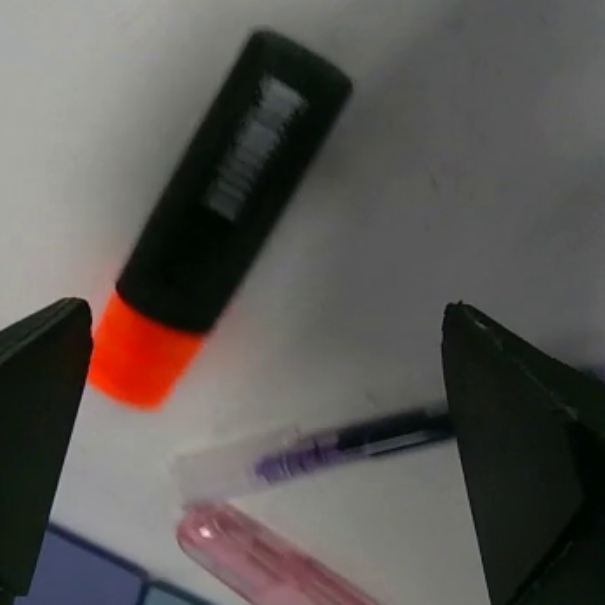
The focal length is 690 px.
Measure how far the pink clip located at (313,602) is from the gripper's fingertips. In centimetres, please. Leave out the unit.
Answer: 14.2
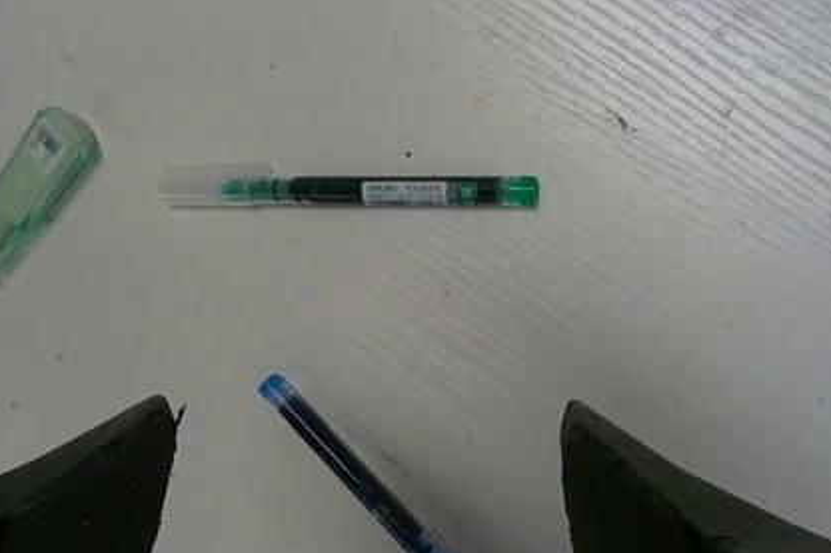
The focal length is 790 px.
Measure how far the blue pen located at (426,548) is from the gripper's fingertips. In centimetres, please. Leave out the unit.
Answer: 14.2
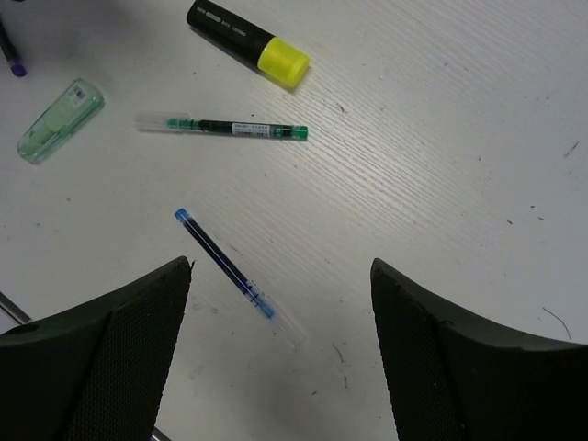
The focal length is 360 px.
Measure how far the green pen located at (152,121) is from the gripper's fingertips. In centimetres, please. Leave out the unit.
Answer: 21.1
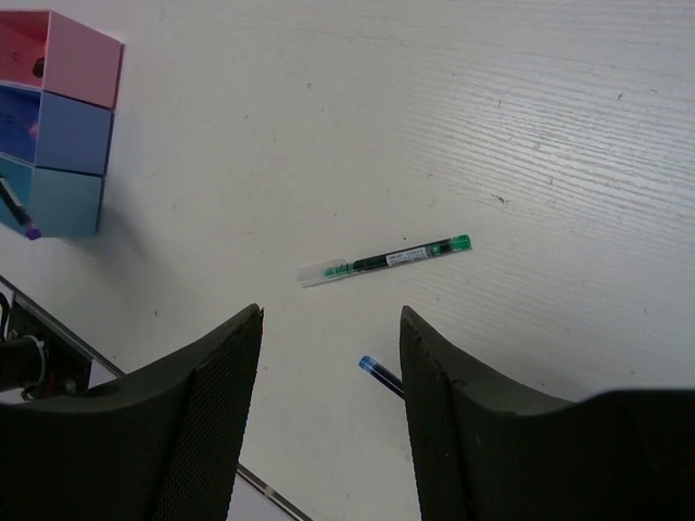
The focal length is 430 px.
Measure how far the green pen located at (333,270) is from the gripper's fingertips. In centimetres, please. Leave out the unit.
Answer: 18.3
